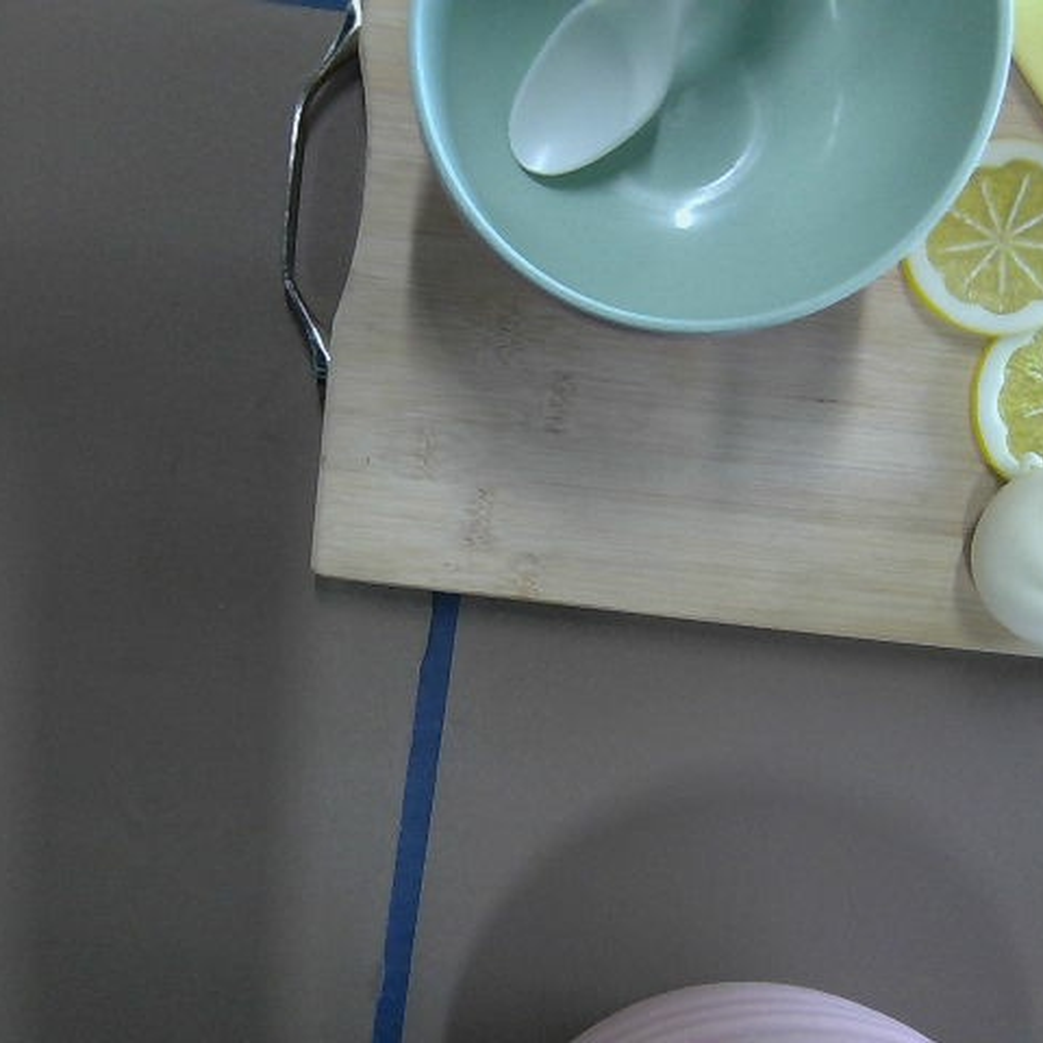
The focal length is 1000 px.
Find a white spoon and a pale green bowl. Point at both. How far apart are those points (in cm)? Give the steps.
White spoon: at (598, 77), depth ≈ 26.8 cm
Pale green bowl: at (820, 129), depth ≈ 26.9 cm
Gap across the image ≈ 6.1 cm
Depth gap = 26.9 − 26.8 = 0.1 cm
Straight-line distance = √(gap across the image² + depth gap²) = √(6.1² + 0.1²) = 6.1 cm
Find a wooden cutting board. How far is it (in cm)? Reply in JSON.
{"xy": [787, 479], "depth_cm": 31.5}
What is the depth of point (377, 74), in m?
0.30
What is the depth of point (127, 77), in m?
0.31
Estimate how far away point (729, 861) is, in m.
0.34
